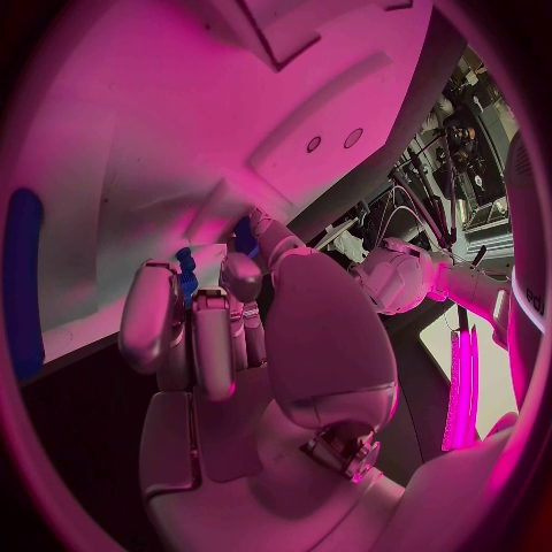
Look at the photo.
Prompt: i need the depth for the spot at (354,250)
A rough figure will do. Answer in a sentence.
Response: I'd estimate 1504 millimetres.

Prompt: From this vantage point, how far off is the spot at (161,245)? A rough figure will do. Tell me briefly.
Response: Around 95 millimetres.

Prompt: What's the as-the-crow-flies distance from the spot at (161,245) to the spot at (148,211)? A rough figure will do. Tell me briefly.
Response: 34 millimetres

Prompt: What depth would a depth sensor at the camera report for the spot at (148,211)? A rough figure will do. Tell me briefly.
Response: 66 millimetres, roughly.

